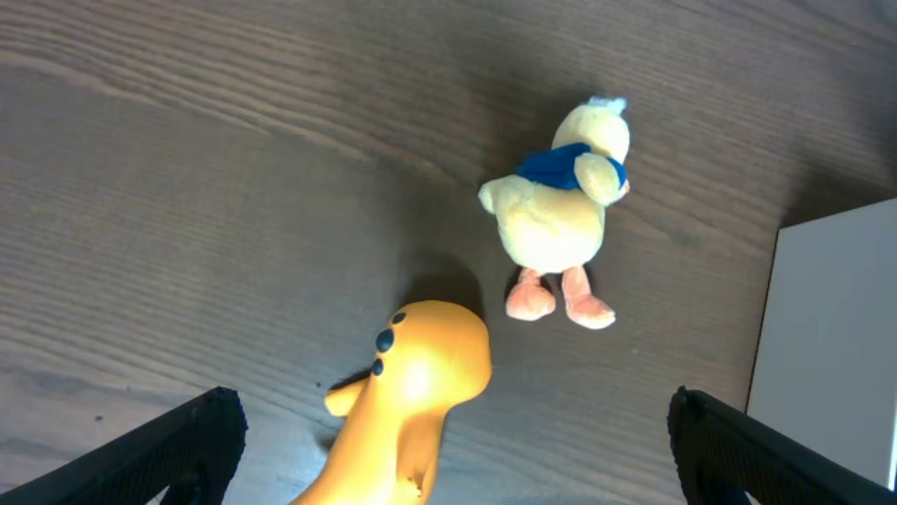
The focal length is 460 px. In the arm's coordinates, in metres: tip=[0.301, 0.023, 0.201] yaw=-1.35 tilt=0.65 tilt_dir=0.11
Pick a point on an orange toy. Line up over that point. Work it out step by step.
Orange toy: pixel (430, 371)
Spot straight below the gripper: (427, 368)
Gap right in the picture ≈ 0.002 m
Gap up in the picture ≈ -0.001 m
Picture right, in the arm's axes = (cos(yaw), sin(yaw)) = (cos(-1.35), sin(-1.35)) = (0.219, -0.976)
Picture up, in the arm's axes = (-sin(yaw), cos(yaw)) = (0.976, 0.219)
Move = gap right × picture right + gap up × picture up = 0.002 × (0.219, -0.976) + (-0.001) × (0.976, 0.219) = (-0.001, -0.002) m
New position = tip + move = (0.301, 0.023) + (-0.001, -0.002) = (0.300, 0.021) m
Length of the move = √((-0.001)² + (-0.002)²) = 0.002 m
Lined up before moving (within 0.02 m)? 0.002 < 0.02, so yes
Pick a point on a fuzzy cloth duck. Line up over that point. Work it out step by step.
Fuzzy cloth duck: pixel (550, 201)
Spot straight below the gripper: (427, 368)
Gap right in the picture ≈ 0.069 m
Gap up in the picture ≈ 0.093 m
Picture right, in the arm's axes = (cos(yaw), sin(yaw)) = (cos(-1.35), sin(-1.35)) = (0.219, -0.976)
Picture up, in the arm's axes = (-sin(yaw), cos(yaw)) = (0.976, 0.219)
Move = gap right × picture right + gap up × picture up = 0.069 × (0.219, -0.976) + 0.093 × (0.976, 0.219) = (0.106, -0.047) m
New position = tip + move = (0.301, 0.023) + (0.106, -0.047) = (0.407, -0.024) m
Length of the move = √(0.106² + (-0.047)²) = 0.116 m
Lined up before moving (within 0.02 m)? 0.116 ≥ 0.02, so no
